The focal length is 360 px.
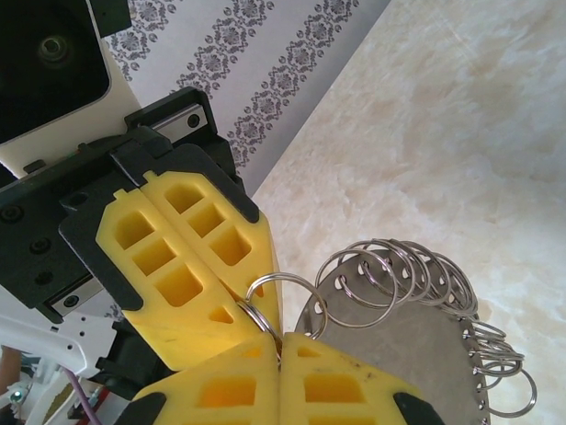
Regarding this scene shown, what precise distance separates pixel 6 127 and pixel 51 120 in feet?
0.041

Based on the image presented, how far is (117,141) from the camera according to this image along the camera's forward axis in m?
0.129

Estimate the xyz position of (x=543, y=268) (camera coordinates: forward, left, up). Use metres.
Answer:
(0.242, -0.175, -0.037)

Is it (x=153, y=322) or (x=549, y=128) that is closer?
(x=153, y=322)

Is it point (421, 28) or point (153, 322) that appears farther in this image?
point (421, 28)

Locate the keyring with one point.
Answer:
(393, 304)

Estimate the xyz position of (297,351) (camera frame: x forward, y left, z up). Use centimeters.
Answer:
(8.1, -0.3, -3.1)

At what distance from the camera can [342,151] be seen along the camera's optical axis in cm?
54.2

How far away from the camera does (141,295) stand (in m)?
0.099

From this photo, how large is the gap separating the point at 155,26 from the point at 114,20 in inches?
24.38

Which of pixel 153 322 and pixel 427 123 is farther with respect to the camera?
pixel 427 123

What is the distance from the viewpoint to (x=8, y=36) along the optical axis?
8.7 cm

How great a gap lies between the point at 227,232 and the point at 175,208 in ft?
0.068

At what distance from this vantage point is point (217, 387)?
71 millimetres

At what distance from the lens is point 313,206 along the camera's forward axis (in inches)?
20.64

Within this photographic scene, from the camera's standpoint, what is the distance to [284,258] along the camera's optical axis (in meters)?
0.515

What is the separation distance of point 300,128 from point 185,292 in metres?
0.644

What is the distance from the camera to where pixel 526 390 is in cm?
21.5
